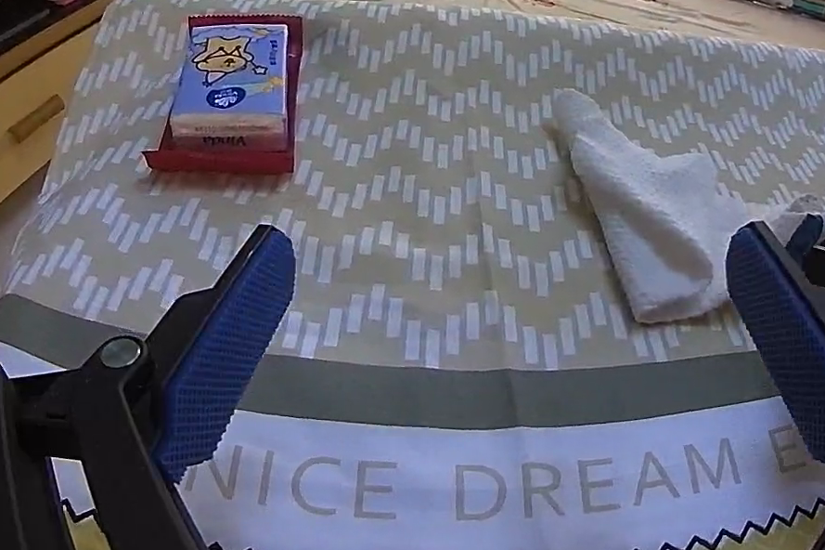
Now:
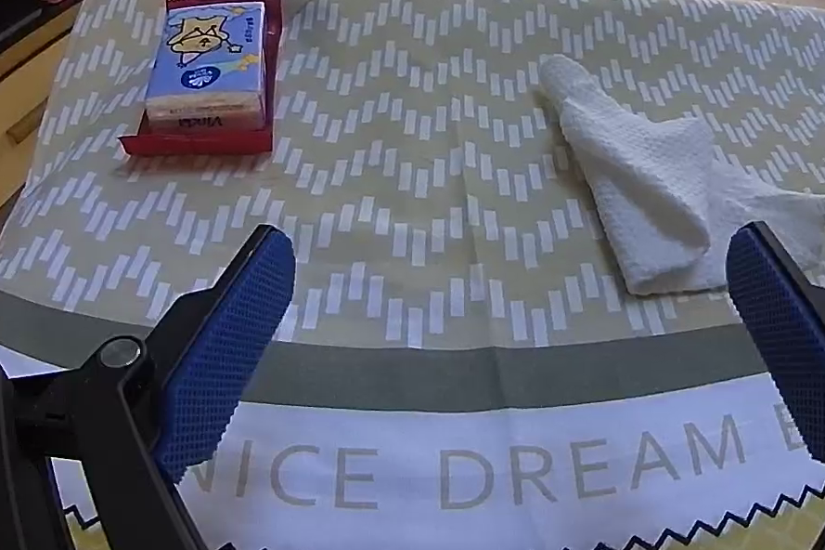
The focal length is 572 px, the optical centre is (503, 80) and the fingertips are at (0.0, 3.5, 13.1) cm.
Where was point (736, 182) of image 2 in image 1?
[737, 217]
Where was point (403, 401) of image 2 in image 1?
[421, 418]
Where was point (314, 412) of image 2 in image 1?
[335, 427]
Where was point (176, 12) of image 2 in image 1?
[200, 30]
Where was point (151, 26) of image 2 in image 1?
[173, 41]
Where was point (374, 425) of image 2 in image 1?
[393, 440]
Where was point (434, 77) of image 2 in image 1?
[452, 107]
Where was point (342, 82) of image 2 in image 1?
[362, 107]
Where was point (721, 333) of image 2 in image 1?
[721, 362]
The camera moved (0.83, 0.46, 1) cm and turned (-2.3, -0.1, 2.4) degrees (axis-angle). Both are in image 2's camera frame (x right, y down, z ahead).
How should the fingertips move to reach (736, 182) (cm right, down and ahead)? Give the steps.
Match in image 1: (737, 217)
Lens distortion: too large to triangulate
Depth ≈ 24.6 cm
Right of the camera ≈ 10.7 cm
Down from the camera ≈ 4.7 cm
From the fingertips = (right, down, depth) - fingertips = (10.7, 4.7, 24.6) - (0.0, 3.5, 13.1) = (10.7, 1.2, 11.5) cm
Would closing now pinch that exact spot? no
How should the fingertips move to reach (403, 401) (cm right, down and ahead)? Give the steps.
Match in image 1: (421, 418)
Lens distortion: too large to triangulate
Depth ≈ 14.8 cm
Right of the camera ≈ -3.0 cm
Down from the camera ≈ 9.5 cm
From the fingertips = (right, down, depth) - fingertips = (-3.0, 9.5, 14.8) - (0.0, 3.5, 13.1) = (-3.0, 6.0, 1.7) cm
Would closing now pinch that exact spot? no
